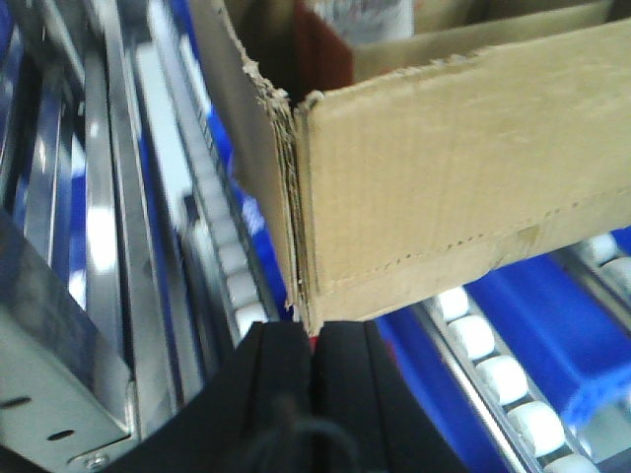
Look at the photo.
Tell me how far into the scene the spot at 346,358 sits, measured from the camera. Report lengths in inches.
Approximately 3.6 inches.
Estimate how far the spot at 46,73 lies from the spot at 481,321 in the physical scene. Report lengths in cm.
Approximately 62.0 centimeters.
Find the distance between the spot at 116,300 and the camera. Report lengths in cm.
Approximately 37.2 centimeters.
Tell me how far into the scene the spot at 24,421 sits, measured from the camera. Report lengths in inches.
Approximately 8.7 inches.
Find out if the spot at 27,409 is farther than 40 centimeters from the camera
Nope.
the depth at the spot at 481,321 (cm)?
Approximately 34.7 centimeters.
